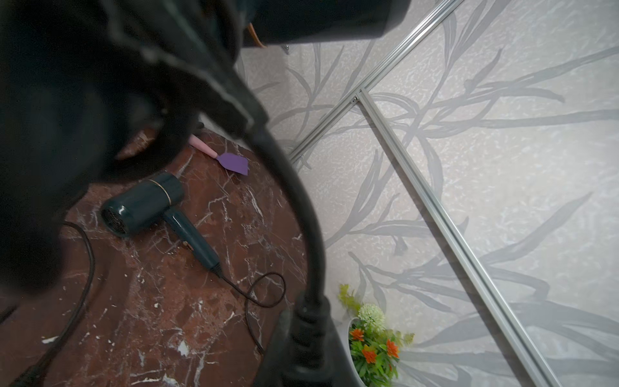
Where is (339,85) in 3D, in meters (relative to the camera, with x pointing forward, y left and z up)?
(0.752, -0.129, 0.352)

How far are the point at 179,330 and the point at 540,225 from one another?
2.159 ft

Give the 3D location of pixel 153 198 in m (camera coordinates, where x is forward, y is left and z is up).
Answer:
(0.379, 0.260, -0.006)

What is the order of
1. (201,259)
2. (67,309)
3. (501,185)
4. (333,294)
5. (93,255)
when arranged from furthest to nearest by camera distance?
1. (333,294)
2. (501,185)
3. (201,259)
4. (93,255)
5. (67,309)

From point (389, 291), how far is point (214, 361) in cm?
40.8

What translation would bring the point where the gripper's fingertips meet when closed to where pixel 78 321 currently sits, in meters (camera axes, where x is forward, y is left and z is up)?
(0.189, 0.294, -0.104)

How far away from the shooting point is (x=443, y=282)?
1.550 feet

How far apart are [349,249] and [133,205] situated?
1.731 feet

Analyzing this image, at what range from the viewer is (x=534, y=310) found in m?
0.374

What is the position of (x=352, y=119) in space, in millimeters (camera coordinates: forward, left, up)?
(772, -179, 250)

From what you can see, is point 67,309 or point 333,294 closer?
point 67,309

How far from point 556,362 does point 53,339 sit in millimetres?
715

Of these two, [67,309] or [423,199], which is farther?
[423,199]

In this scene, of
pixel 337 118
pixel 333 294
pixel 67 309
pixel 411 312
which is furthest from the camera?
pixel 337 118

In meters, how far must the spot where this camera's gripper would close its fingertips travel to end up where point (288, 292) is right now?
0.504

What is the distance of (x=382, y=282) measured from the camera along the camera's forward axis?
0.561m

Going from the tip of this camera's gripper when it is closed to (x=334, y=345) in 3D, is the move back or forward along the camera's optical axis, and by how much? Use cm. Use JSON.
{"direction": "back", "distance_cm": 2.5}

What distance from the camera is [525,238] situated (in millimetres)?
406

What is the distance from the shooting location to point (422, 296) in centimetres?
49.3

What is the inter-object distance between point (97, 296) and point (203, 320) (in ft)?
0.521

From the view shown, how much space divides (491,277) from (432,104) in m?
0.421

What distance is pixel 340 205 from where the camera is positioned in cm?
71.5

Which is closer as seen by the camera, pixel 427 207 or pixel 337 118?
pixel 427 207

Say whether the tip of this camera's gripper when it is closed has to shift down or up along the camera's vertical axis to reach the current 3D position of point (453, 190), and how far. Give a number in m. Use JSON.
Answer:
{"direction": "up", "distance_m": 0.061}

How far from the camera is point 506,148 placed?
1.511ft

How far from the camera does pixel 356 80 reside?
75.1cm

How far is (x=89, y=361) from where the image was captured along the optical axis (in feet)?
0.898
